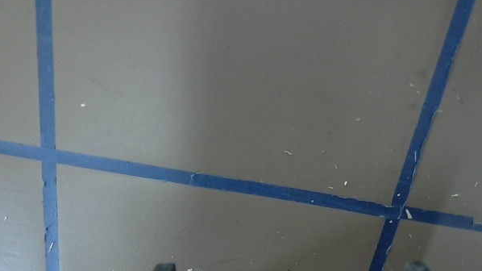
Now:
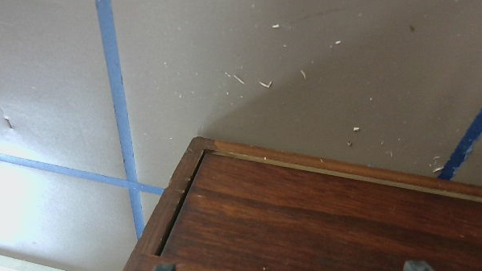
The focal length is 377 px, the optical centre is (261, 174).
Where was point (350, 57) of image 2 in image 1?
out of view
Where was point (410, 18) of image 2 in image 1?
[287, 264]
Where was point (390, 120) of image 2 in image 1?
out of view
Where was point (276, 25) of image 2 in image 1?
[191, 268]
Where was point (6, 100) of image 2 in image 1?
out of view
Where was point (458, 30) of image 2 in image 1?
[322, 270]
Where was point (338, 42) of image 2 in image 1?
out of view
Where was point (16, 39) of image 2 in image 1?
out of view
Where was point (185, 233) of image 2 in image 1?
out of view
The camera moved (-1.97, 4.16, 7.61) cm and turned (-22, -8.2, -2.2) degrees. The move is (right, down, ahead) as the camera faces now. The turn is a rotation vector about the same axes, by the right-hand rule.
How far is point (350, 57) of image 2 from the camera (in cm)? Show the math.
In image 1: out of view, so can't triangulate
Estimated depth ≈ 21.6 cm
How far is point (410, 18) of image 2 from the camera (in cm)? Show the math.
In image 1: (287, 264)
Lens distortion: small
With the camera's turn undone = (287, 264) rotated by (22, 8.2, 2.2) degrees = (341, 119)
Disparity in y = 119 − 18 = 101 px
Pixels from centre = 119 − 174 = -55 px
Depth = (focal length × move down − pixels from centre × move ahead) ÷ disparity = (377 × 4.16 − (-55) × 7.61) ÷ 101 = (1568.32 − (-418.55)) ÷ 101 = 1986.87 ÷ 101 = 19.7 cm
